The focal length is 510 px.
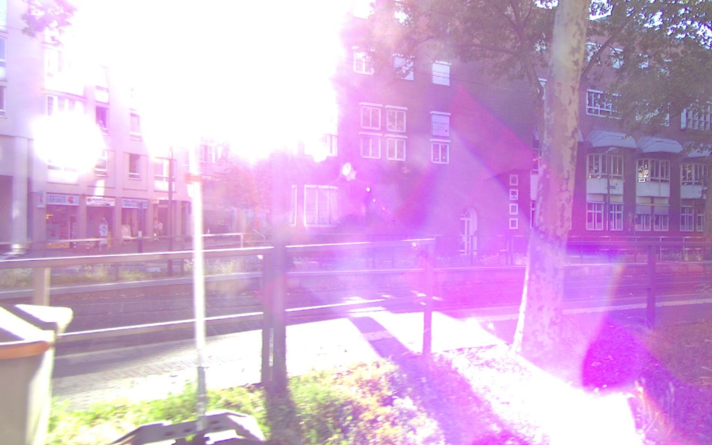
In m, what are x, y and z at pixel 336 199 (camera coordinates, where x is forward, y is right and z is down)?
(31.11, -1.10, -1.34)

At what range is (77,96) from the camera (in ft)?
111

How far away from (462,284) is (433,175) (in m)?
21.2

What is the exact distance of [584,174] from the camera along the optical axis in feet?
125

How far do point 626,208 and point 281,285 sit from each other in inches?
1671

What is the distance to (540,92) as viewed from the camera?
4856 mm

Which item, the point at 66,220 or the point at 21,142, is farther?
the point at 66,220

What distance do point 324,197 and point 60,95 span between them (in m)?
17.6

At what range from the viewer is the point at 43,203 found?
104 ft

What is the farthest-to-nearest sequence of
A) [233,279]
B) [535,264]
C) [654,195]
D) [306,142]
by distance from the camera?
[654,195]
[306,142]
[233,279]
[535,264]

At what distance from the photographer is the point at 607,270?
1672cm

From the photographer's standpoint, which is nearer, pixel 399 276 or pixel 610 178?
pixel 399 276

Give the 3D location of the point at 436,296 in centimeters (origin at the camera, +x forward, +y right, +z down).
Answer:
(1053, 170, 150)

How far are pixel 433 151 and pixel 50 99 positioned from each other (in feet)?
81.2

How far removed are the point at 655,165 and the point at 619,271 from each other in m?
29.0

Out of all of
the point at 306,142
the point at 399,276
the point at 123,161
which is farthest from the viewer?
the point at 123,161

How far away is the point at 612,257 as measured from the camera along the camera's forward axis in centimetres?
1884

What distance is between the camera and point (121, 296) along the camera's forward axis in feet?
35.3

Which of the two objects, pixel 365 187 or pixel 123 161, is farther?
pixel 123 161

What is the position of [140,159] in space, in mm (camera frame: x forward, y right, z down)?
(37556, -15212, -4344)

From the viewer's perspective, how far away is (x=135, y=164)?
37.9 meters

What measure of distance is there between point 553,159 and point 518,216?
3264 centimetres

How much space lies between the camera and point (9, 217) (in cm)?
3405
